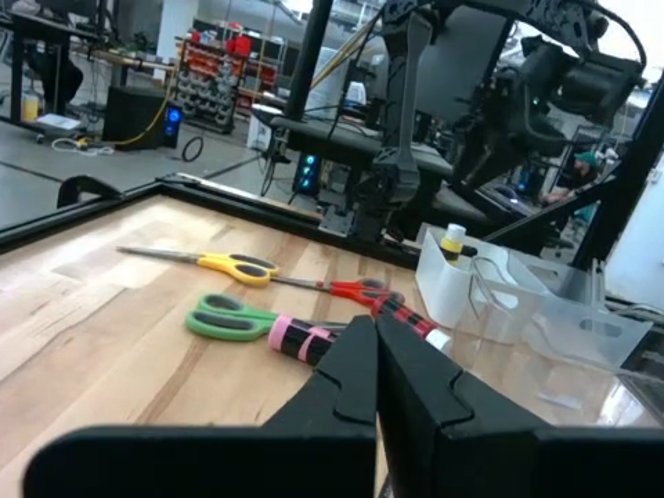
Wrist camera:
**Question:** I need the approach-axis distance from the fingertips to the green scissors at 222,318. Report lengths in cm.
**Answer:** 28.3 cm

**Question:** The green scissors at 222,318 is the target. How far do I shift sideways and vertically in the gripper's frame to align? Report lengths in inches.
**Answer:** Left 4.6 in, down 5.8 in

